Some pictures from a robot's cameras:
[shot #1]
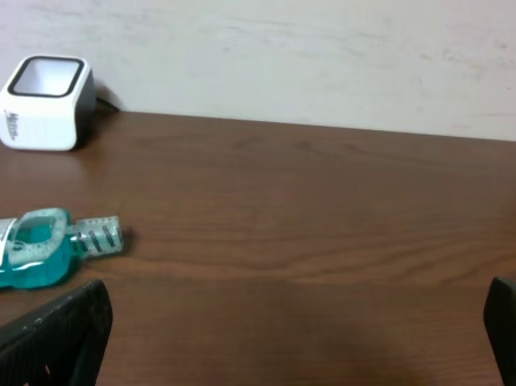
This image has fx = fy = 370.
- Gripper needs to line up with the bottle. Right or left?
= left
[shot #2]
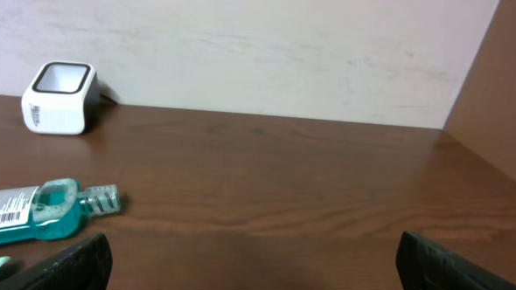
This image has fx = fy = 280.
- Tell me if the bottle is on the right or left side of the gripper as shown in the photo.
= left
